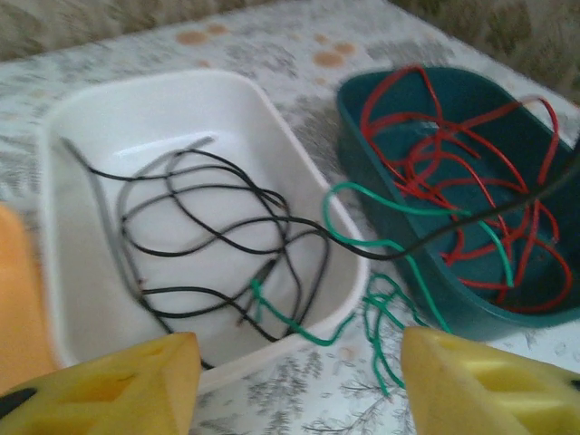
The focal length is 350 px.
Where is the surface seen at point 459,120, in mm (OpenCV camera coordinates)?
(167, -98, 353)

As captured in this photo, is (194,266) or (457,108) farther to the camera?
(457,108)

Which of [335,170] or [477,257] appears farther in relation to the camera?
[335,170]

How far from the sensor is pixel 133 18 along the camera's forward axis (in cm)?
45.4

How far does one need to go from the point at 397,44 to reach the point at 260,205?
13.86 inches

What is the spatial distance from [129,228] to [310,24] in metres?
0.402

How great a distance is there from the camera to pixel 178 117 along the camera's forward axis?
1.034ft

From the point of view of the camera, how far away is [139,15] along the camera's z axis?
17.94 inches

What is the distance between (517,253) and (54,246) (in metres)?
0.324

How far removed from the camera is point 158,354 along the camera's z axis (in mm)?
78

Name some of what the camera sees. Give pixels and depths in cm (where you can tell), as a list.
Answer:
- teal tray (471, 313): 19.5 cm
- flowered worktop (254, 41): 46.5 cm
- black cable (208, 227)
- white tray (82, 118): 27.2 cm
- red cable (426, 154)
- green cable (381, 278)

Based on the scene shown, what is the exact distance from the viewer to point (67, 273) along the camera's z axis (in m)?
0.189

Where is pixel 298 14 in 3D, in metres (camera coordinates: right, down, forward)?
(0.008, -0.303, 0.523)

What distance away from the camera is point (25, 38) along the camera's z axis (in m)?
0.401

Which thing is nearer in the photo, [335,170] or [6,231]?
[6,231]

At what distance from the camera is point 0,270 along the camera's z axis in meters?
0.234

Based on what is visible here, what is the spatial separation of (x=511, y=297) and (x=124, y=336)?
0.883 feet

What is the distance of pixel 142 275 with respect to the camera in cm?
24.7
